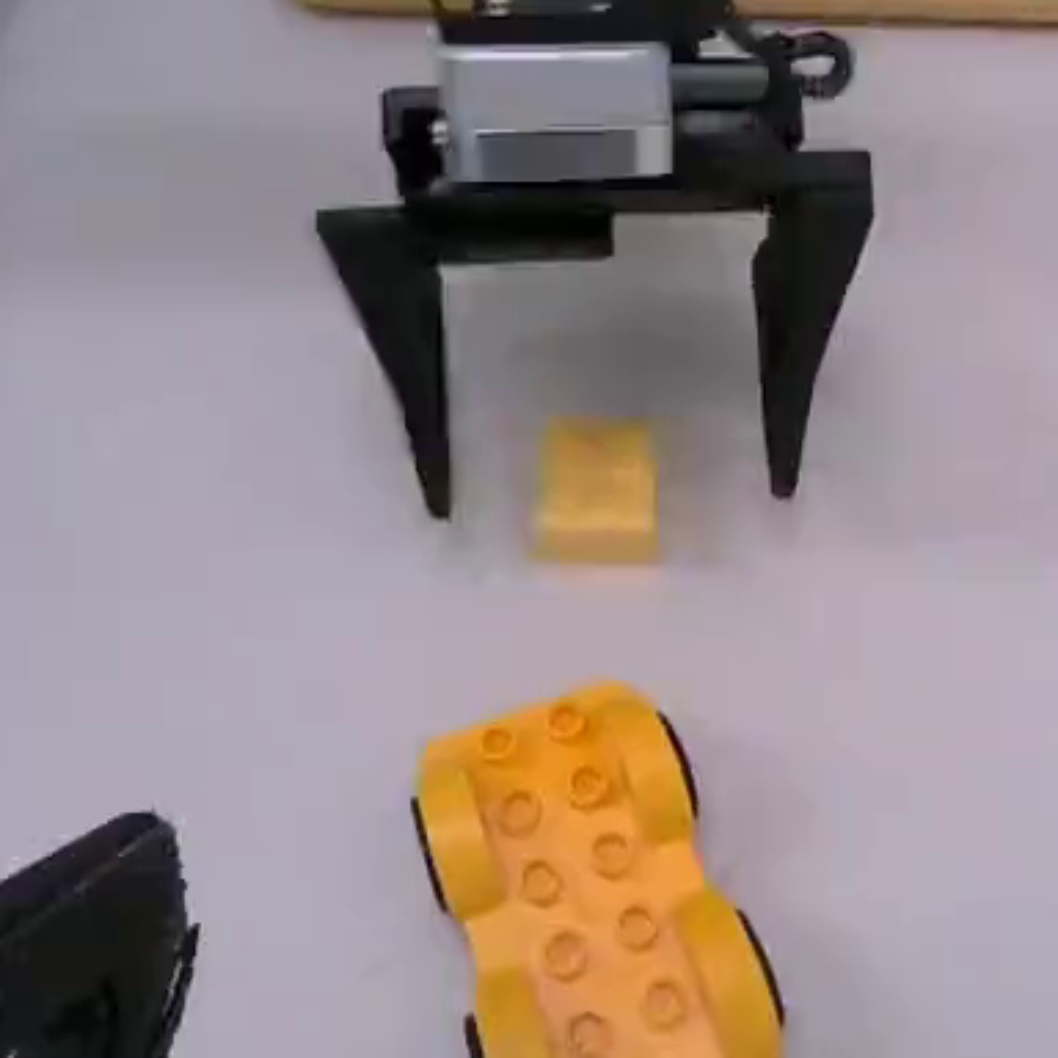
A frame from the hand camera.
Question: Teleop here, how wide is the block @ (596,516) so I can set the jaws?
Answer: approximately 3.1 cm

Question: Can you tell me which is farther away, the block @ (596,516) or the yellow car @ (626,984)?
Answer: the block

